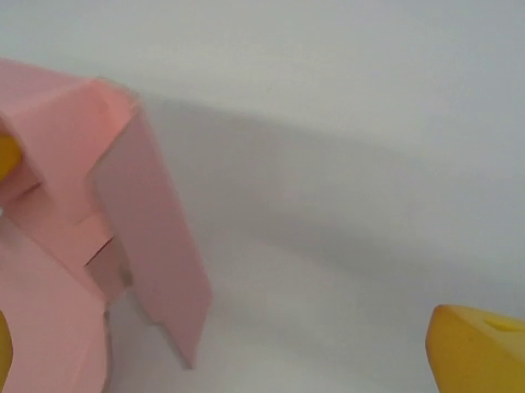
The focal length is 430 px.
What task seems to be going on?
A gripper seems to be folding or handling a pink paper or card box.

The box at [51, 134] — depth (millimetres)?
168 millimetres

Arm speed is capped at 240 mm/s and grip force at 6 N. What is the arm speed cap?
240 mm/s

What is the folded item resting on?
A plain whitish surface

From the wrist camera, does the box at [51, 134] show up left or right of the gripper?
Left

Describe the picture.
A partly folded pink card or paper box sits at the left on a plain whitish surface, with yellow gripper parts at the edges of the view.

